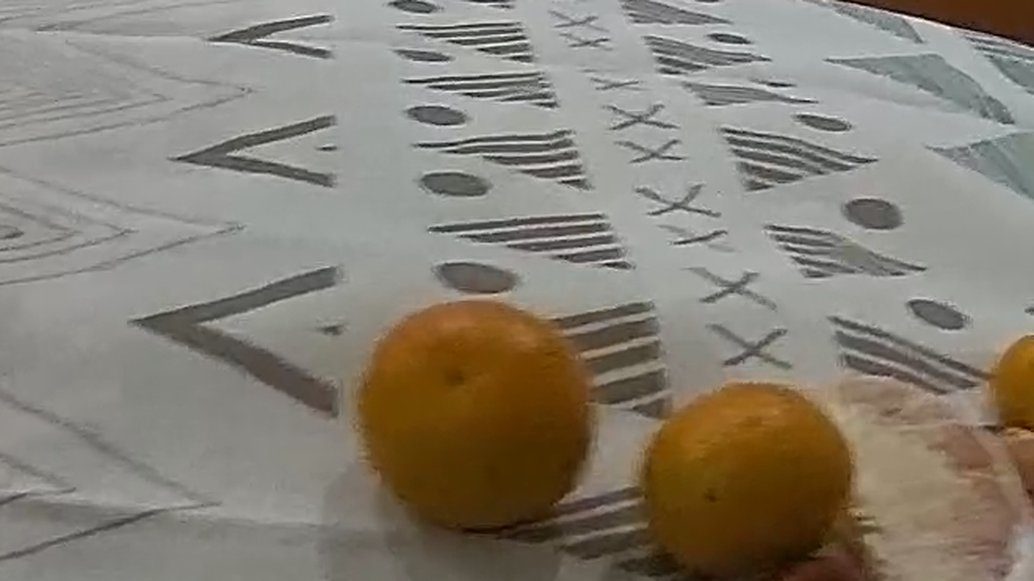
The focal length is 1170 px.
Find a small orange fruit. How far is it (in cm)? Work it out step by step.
Position in the image: (473, 400)
Endpoints: (357, 427), (589, 403)
Size in the image = √((589 − 357)² + (427 − 403)²) = 233 px
True size ≈ 4.1 cm
Depth = focal length × true size ÷ size in the image = 1170 × 4.1 ÷ 233 = 20.6 cm
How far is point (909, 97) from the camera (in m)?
0.431
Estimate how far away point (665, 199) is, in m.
0.321
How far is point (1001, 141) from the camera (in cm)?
41.6
